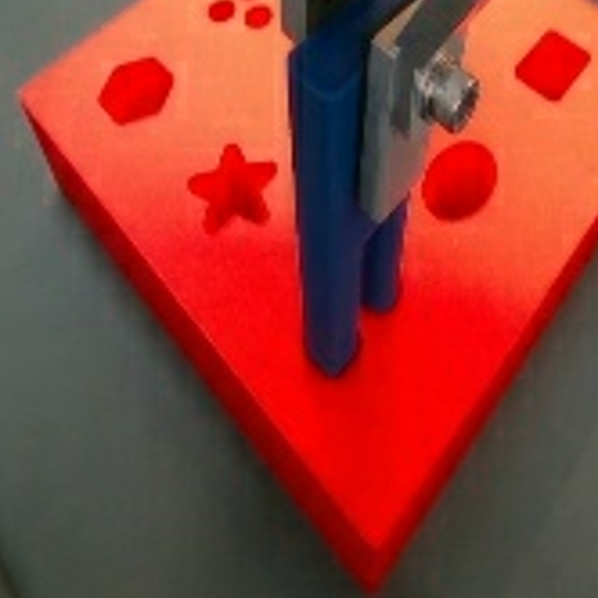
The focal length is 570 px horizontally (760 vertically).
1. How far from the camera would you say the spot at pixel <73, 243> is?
29.3 cm
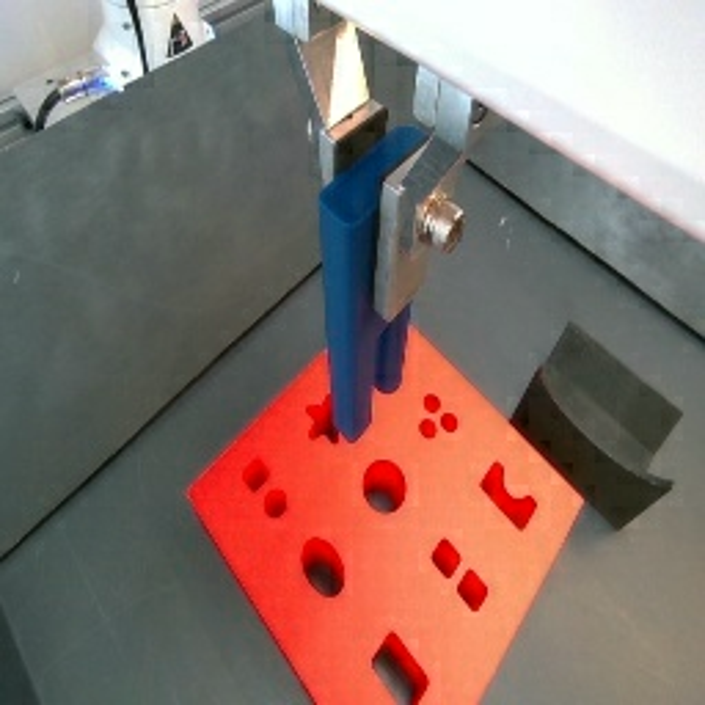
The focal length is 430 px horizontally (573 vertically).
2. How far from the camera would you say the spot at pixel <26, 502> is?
36.3 cm
